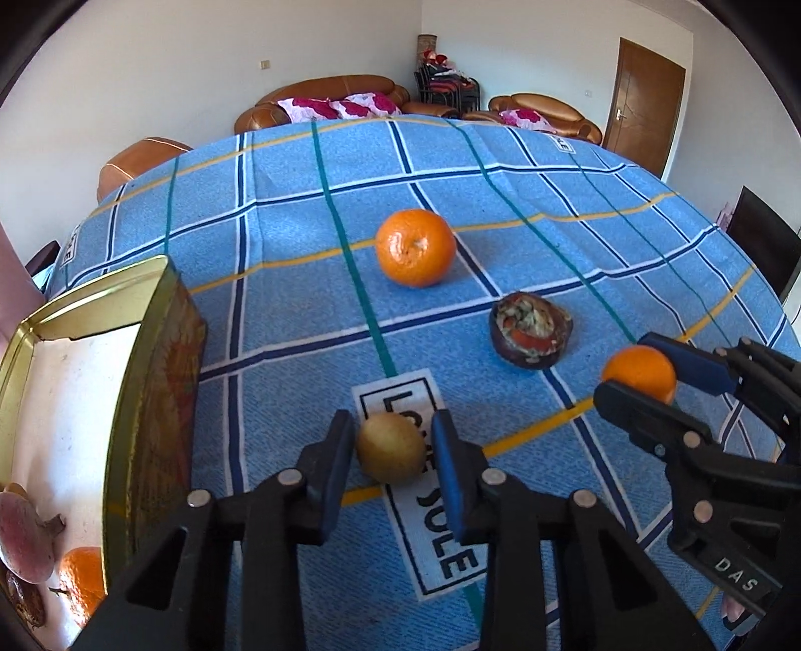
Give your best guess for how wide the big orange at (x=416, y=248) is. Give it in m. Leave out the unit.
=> 0.045
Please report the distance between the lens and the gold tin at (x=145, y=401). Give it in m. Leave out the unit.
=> 0.088
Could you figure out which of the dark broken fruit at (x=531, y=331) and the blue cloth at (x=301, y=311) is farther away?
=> blue cloth
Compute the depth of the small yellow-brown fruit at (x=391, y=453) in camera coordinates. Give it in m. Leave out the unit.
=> 0.099
